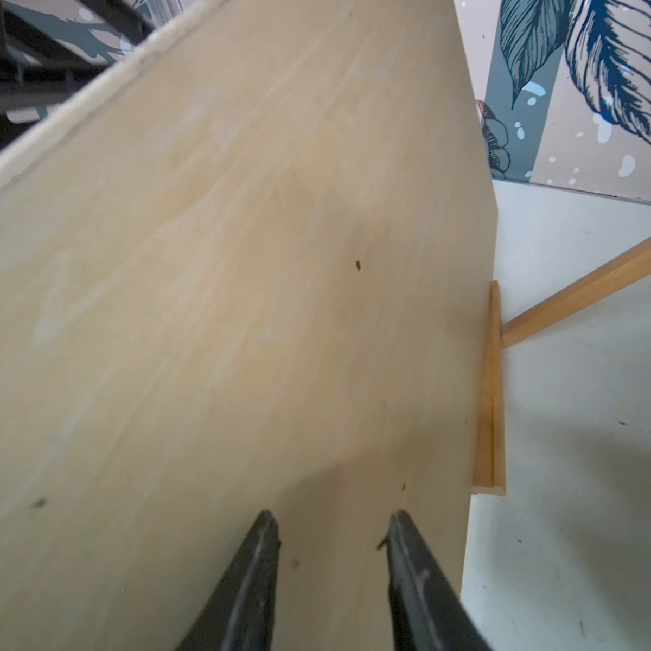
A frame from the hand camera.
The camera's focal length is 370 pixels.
**In camera terms, does the TCP go up or down to point at the smooth plywood board seen at (166, 335)?**
Up

**What direction, left or right, puts the gripper in line with the smooth plywood board seen at (166, 335)?**
Left

